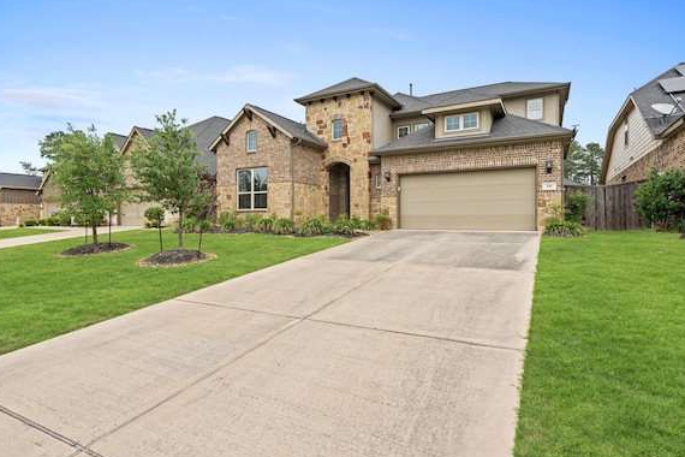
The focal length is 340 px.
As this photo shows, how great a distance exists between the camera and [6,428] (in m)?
2.62

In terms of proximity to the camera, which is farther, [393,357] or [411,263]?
[411,263]

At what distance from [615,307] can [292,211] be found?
13.4m

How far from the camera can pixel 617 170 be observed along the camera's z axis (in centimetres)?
2041

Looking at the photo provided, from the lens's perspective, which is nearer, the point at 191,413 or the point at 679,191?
the point at 191,413

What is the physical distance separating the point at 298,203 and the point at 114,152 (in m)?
7.52

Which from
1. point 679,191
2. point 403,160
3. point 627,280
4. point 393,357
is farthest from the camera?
point 403,160

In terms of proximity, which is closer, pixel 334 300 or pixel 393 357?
pixel 393 357

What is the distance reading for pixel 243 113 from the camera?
56.3 ft

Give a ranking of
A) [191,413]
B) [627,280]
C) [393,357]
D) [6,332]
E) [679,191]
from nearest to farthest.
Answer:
[191,413], [393,357], [6,332], [627,280], [679,191]

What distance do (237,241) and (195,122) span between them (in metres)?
19.7

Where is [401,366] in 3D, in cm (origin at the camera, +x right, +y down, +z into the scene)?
(57, 131, 327)

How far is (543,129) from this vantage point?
12811 mm

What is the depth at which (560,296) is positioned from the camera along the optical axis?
4930mm

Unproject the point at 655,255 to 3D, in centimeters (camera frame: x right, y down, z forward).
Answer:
(681, 58, 728)

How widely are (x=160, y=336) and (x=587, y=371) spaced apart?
4.54 m

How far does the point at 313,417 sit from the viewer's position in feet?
8.38

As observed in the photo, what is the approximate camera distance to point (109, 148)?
37.6 feet

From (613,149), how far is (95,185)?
27.5 metres

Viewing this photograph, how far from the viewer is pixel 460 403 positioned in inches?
104

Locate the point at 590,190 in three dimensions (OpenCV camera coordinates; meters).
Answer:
(10.42, -1.60, 14.04)

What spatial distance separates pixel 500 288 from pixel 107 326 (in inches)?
230

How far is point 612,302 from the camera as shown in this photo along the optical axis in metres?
4.58
